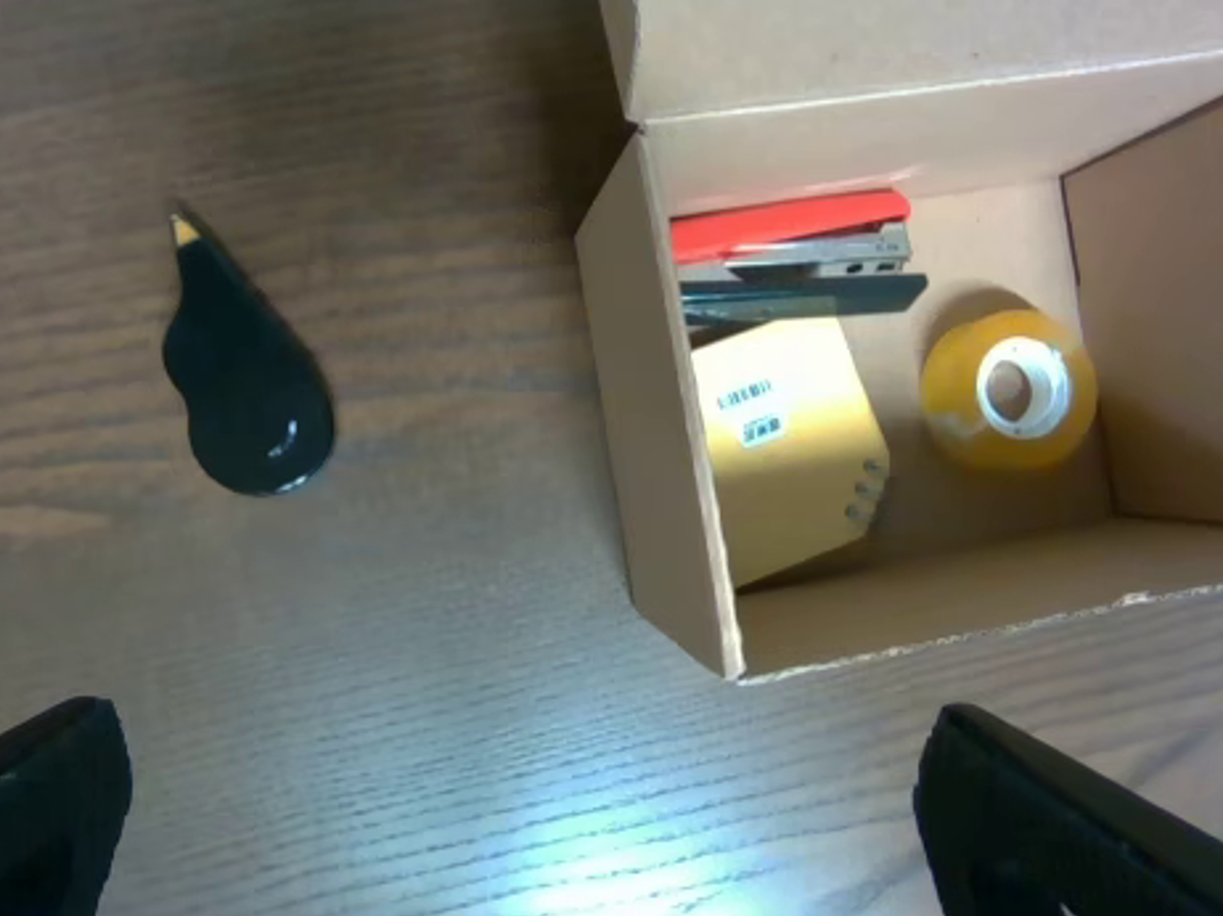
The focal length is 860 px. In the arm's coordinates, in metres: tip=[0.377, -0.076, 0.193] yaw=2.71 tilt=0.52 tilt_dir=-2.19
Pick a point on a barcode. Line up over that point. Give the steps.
Barcode: at (753, 390)
Spot straight below the gripper: (448, 576)
Offset right in the image: about 0.101 m
Offset up in the image: about 0.064 m
Image right, in the arm's axes = (cos(yaw), sin(yaw)) = (cos(2.71), sin(2.71)) = (-0.908, 0.418)
Image up, in the arm's axes = (-sin(yaw), cos(yaw)) = (-0.418, -0.908)
Move = offset right * image right + offset up * image up = 0.101 * (-0.908, 0.418) + 0.064 * (-0.418, -0.908) = (-0.118, -0.016) m
New position = tip + move = (0.377, -0.076) + (-0.118, -0.016) = (0.259, -0.092) m
Distance to move = sqrt((-0.118)^2 + (-0.016)^2) = 0.119 m
Already lined up (within 0.02 m)? 0.119 >= 0.02, so no
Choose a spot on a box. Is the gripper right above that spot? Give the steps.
Box: at (1099, 109)
Spot straight below the gripper: (448, 576)
Offset right in the image: about 0.188 m
Offset up in the image: about 0.143 m
Image right, in the arm's axes = (cos(yaw), sin(yaw)) = (cos(2.71), sin(2.71)) = (-0.908, 0.418)
Image up, in the arm's axes = (-sin(yaw), cos(yaw)) = (-0.418, -0.908)
Move = offset right * image right + offset up * image up = 0.188 * (-0.908, 0.418) + 0.143 * (-0.418, -0.908) = (-0.230, -0.051) m
New position = tip + move = (0.377, -0.076) + (-0.230, -0.051) = (0.147, -0.127) m
Distance to move = sqrt((-0.230)^2 + (-0.051)^2) = 0.236 m
Lined up (within 0.02 m)? 0.236 >= 0.02, so no
